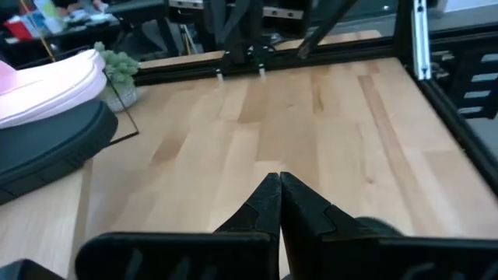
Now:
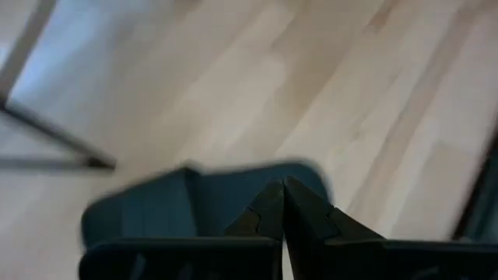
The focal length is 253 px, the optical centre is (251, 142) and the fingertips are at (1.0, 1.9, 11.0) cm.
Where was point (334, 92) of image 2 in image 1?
[328, 157]
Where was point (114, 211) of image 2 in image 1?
out of view
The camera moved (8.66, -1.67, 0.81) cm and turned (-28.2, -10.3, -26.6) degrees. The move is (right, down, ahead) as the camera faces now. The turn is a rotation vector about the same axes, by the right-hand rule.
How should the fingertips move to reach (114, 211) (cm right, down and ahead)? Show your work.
Match in image 1: out of view, so can't triangulate
Depth by eye ~ 22.2 cm
Right of the camera = (x - centre x) * depth / focal length = (114 - 251) * 22.2 / 253 = -12.0 cm
Down from the camera = (y - centre y) * depth / focal length = (211 - 142) * 22.2 / 253 = 6.1 cm
Offset = (right, down, depth) - fingertips = (-12.0, 6.1, 22.2) - (1.0, 1.9, 11.0) = (-13.0, 4.2, 11.2) cm
Would closing now pinch that exact spot? no
